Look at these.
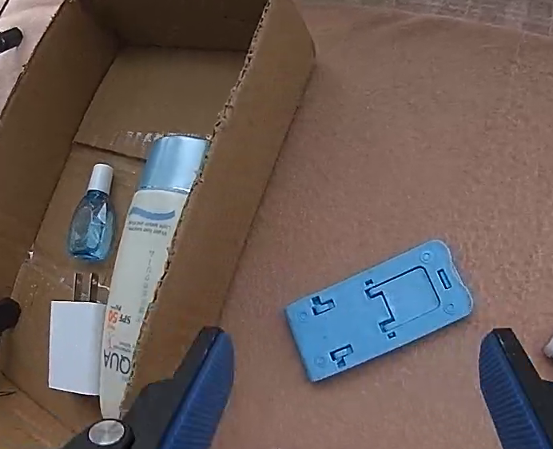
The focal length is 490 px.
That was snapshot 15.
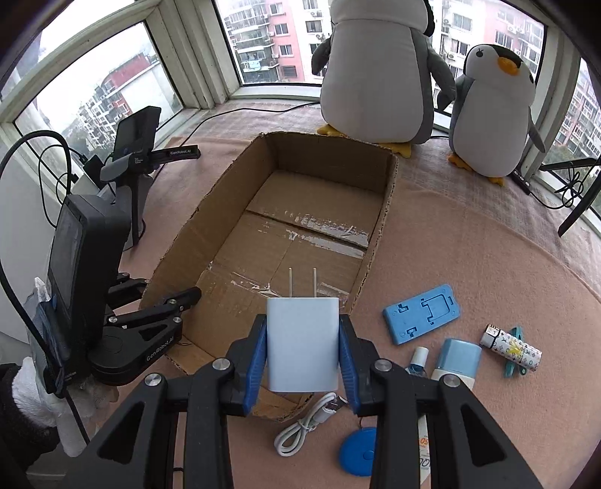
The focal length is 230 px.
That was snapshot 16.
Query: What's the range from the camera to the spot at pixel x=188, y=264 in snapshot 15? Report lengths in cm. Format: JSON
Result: {"answer_cm": 19.5}
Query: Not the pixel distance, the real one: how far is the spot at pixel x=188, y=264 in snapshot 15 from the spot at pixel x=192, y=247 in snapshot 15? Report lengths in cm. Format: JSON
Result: {"answer_cm": 0.7}
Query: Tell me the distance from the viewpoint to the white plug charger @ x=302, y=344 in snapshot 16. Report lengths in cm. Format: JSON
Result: {"answer_cm": 10.8}
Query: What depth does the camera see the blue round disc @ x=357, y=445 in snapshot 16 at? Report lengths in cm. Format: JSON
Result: {"answer_cm": 14.4}
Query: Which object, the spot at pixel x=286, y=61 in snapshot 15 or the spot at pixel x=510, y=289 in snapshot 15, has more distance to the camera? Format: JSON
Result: {"answer": "spot at pixel x=286, y=61 in snapshot 15"}
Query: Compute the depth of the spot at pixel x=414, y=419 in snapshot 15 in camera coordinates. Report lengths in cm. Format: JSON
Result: {"answer_cm": 19.2}
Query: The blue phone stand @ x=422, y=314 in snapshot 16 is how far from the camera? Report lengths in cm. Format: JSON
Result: {"answer_cm": 19.4}
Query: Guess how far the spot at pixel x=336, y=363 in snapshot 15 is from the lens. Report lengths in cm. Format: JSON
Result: {"answer_cm": 20.5}
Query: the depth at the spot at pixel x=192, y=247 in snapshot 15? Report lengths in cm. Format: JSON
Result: {"answer_cm": 19.4}
